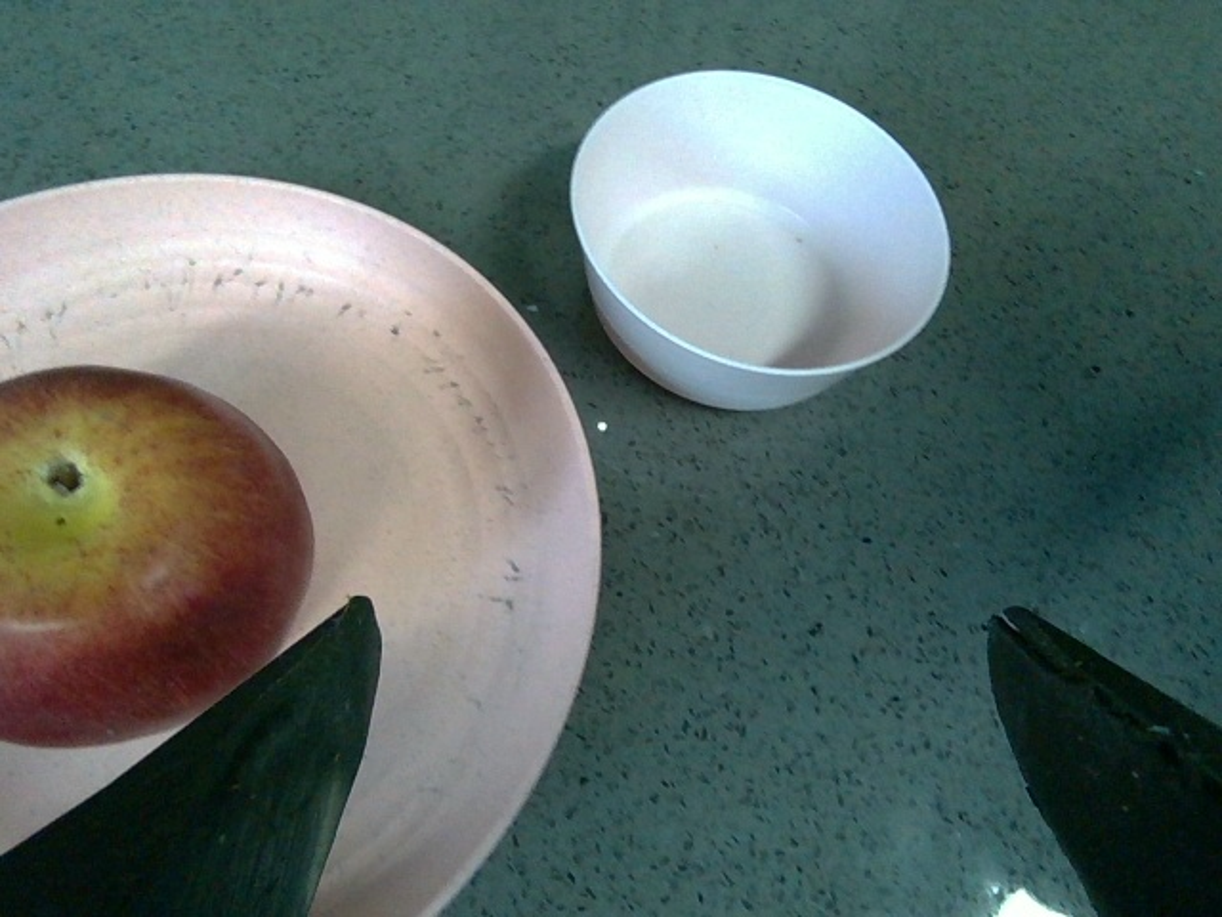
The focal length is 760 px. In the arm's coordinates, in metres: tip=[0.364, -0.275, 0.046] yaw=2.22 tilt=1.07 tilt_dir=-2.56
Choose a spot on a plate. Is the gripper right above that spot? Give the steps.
Plate: at (417, 409)
Spot straight below the gripper: (574, 775)
Offset right in the picture ~ -0.054 m
Offset up in the picture ~ 0.100 m
Picture right, in the arm's axes = (cos(yaw), sin(yaw)) = (cos(2.22), sin(2.22)) = (-0.605, 0.797)
Picture up, in the arm's axes = (-sin(yaw), cos(yaw)) = (-0.797, -0.605)
Move = offset right * picture right + offset up * picture up = -0.054 * (-0.605, 0.797) + 0.100 * (-0.797, -0.605) = (-0.047, -0.104) m
New position = tip + move = (0.364, -0.275) + (-0.047, -0.104) = (0.317, -0.379) m
Length of the move = sqrt((-0.047)**2 + (-0.104)**2) = 0.114 m
Lined up (within 0.02 m)? 0.114 >= 0.02, so no
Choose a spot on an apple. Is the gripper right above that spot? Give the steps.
Apple: at (159, 530)
Spot straight below the gripper: (574, 775)
Offset right in the picture ~ -0.086 m
Offset up in the picture ~ 0.027 m
Picture right, in the arm's axes = (cos(yaw), sin(yaw)) = (cos(2.22), sin(2.22)) = (-0.605, 0.797)
Picture up, in the arm's axes = (-sin(yaw), cos(yaw)) = (-0.797, -0.605)
Move = offset right * picture right + offset up * picture up = -0.086 * (-0.605, 0.797) + 0.027 * (-0.797, -0.605) = (0.031, -0.085) m
New position = tip + move = (0.364, -0.275) + (0.031, -0.085) = (0.395, -0.360) m
Length of the move = sqrt(0.031**2 + (-0.085)**2) = 0.090 m
Lined up (within 0.02 m)? 0.090 >= 0.02, so no
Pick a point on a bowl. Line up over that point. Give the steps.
Bowl: at (766, 239)
Spot straight below the gripper: (574, 775)
Offset right in the picture ~ 0.061 m
Offset up in the picture ~ 0.185 m
Picture right, in the arm's axes = (cos(yaw), sin(yaw)) = (cos(2.22), sin(2.22)) = (-0.605, 0.797)
Picture up, in the arm's axes = (-sin(yaw), cos(yaw)) = (-0.797, -0.605)
Move = offset right * picture right + offset up * picture up = 0.061 * (-0.605, 0.797) + 0.185 * (-0.797, -0.605) = (-0.184, -0.063) m
New position = tip + move = (0.364, -0.275) + (-0.184, -0.063) = (0.180, -0.338) m
Length of the move = sqrt((-0.184)**2 + (-0.063)**2) = 0.194 m
Lined up to begin with (within 0.02 m)? 0.194 >= 0.02, so no
